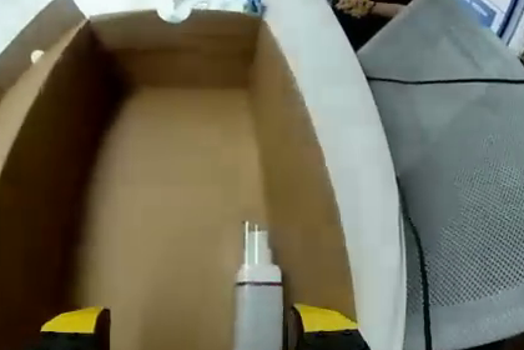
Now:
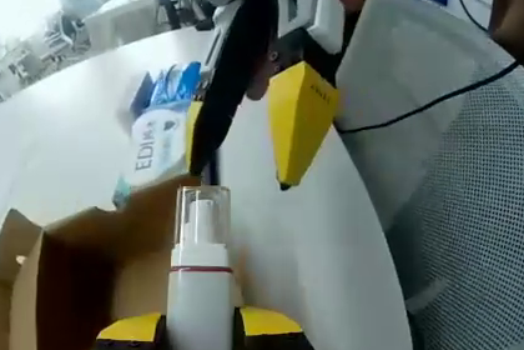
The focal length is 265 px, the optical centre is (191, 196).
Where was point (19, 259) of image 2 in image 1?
[35, 55]
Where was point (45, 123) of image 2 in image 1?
out of view
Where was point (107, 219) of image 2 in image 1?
[161, 28]
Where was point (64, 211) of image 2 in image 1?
hidden
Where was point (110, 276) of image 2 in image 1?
[124, 99]
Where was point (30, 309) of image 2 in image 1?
[40, 78]
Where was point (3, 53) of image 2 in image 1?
out of view
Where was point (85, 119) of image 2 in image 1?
out of view
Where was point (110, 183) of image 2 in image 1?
hidden
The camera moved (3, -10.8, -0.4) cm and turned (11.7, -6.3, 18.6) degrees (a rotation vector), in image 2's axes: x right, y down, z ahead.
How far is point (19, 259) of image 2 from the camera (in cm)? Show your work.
Match in image 1: (35, 55)
Lens distortion: too large to triangulate
Estimated depth ≈ 24.3 cm
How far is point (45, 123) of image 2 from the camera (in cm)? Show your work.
Match in image 1: out of view, so can't triangulate
Estimated depth ≈ 55.9 cm
